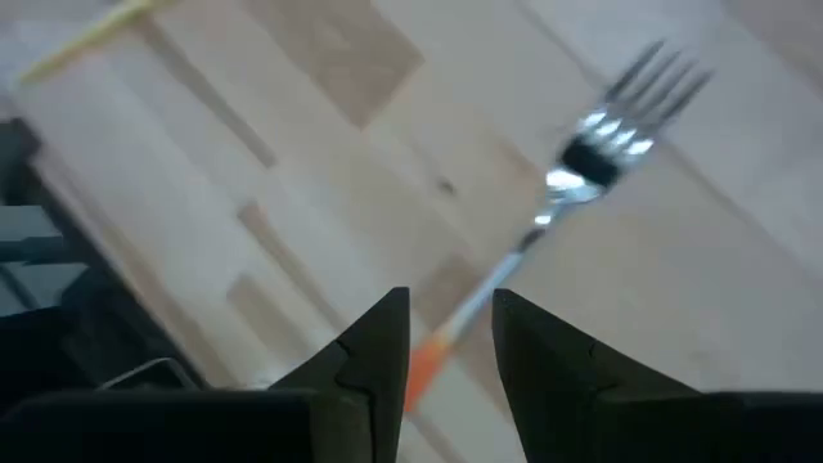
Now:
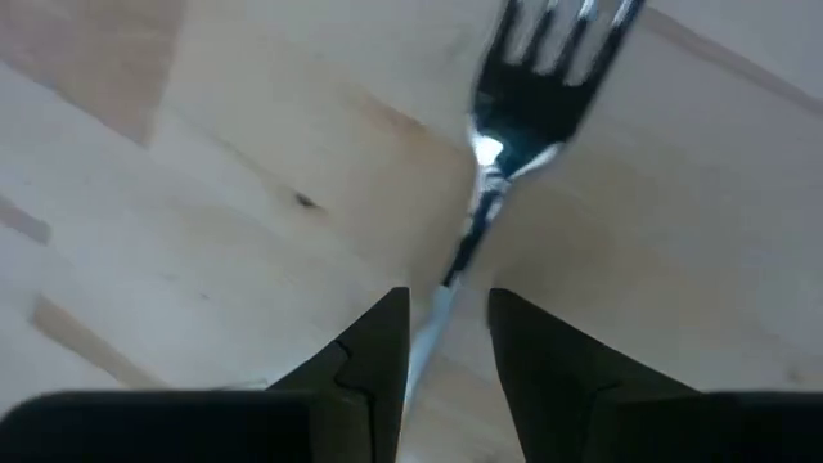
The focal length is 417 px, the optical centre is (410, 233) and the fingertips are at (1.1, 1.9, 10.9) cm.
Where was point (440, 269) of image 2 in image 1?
[511, 243]
